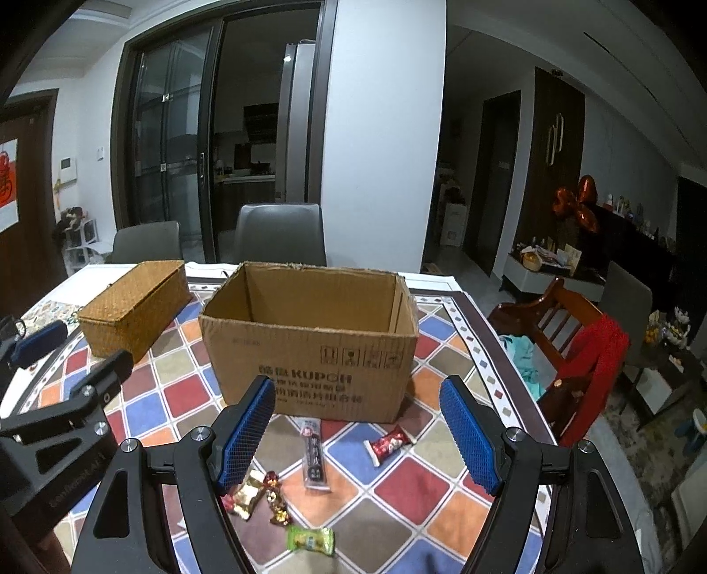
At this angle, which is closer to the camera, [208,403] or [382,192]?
[208,403]

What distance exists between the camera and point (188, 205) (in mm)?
1472

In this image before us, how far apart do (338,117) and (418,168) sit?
0.496 m

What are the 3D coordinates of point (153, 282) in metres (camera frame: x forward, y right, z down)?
(0.433, -0.406, -0.042)

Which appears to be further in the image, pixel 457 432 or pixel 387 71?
pixel 387 71

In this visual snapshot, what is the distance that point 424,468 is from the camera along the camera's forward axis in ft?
0.906

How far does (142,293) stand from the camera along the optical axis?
1.286ft

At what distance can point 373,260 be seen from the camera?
1557 mm

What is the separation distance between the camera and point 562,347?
62.0 cm

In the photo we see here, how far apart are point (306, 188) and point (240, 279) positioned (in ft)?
3.848

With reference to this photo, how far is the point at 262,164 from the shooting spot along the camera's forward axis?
3241 millimetres

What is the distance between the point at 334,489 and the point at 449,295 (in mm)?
543

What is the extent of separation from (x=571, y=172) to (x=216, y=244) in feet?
10.201

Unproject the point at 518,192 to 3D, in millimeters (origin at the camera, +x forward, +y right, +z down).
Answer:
(2103, 1519, -1054)

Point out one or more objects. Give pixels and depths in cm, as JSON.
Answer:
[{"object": "box", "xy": [309, 353], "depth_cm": 26.5}]

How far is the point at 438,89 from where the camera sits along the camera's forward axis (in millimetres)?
1049

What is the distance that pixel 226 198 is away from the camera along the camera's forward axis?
10.314ft

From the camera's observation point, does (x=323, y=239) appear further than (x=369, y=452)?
Yes
